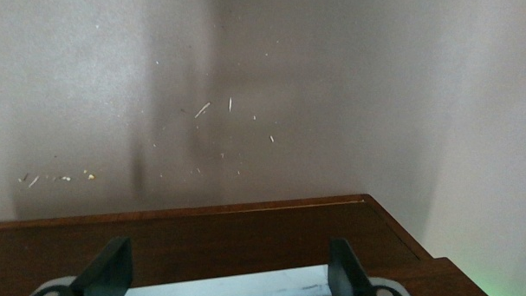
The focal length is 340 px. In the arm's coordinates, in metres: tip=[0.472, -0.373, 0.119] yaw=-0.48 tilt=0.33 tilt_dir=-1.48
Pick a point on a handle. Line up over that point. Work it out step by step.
Handle: pixel (223, 295)
Spot straight below the gripper: (210, 146)
Error right in the image ~ -0.005 m, after correcting for the viewing angle (in raw pixels, the point is right of the landing spot)
Error up in the image ~ -0.029 m
Image right, in the arm's axes = (cos(yaw), sin(yaw)) = (cos(-0.48), sin(-0.48)) = (0.887, -0.462)
Image up, in the arm's axes = (-sin(yaw), cos(yaw)) = (0.462, 0.887)
Move = error right * image right + error up * image up = -0.005 * (0.887, -0.462) + (-0.029) * (0.462, 0.887) = (-0.018, -0.023) m
Target = tip + move = (0.472, -0.373) + (-0.018, -0.023) = (0.454, -0.396) m
Distance to move = sqrt((-0.018)**2 + (-0.023)**2) = 0.029 m
Lined up to begin with (within 0.02 m)? 0.029 >= 0.02, so no
